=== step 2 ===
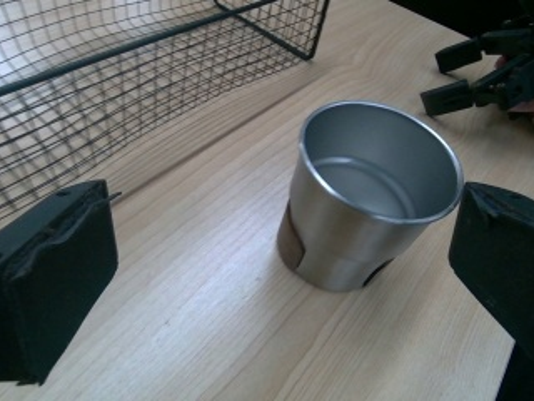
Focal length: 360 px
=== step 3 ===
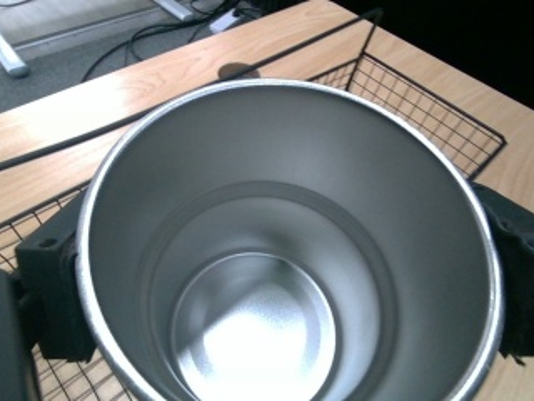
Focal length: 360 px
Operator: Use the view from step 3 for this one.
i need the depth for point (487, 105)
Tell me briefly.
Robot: Estimated at 0.441 meters.
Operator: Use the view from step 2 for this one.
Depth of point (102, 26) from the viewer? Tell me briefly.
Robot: It's roughly 0.348 meters from the lens.
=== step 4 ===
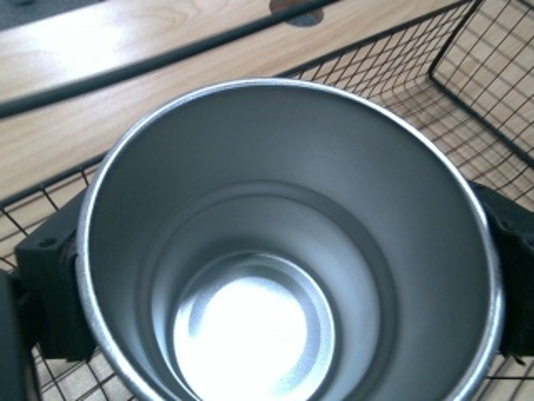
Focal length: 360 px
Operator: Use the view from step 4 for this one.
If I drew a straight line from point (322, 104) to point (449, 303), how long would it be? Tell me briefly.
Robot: Estimated: 0.050 meters.
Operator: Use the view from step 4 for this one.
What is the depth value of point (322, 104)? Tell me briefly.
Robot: That's 0.084 meters.
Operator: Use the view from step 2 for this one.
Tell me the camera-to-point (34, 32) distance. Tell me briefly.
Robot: That's 0.328 meters.
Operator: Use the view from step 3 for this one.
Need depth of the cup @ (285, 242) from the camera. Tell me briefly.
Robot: 0.105 meters from the camera.
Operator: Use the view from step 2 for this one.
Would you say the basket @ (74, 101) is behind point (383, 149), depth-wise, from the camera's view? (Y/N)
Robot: Y.
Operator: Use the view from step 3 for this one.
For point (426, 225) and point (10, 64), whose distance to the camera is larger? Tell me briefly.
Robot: Point (10, 64) is deeper.
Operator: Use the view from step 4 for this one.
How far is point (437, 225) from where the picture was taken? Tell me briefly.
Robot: 0.078 meters, roughly.
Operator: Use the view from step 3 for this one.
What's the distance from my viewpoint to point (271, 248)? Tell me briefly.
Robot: About 0.106 meters.
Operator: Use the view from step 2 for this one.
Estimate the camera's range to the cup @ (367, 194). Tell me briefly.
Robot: Roughly 0.219 meters from the viewpoint.
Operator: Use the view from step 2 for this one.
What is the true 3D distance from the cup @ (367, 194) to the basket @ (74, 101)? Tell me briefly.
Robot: Approximately 0.234 meters.
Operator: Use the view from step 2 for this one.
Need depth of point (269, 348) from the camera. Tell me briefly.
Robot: About 0.191 meters from the camera.
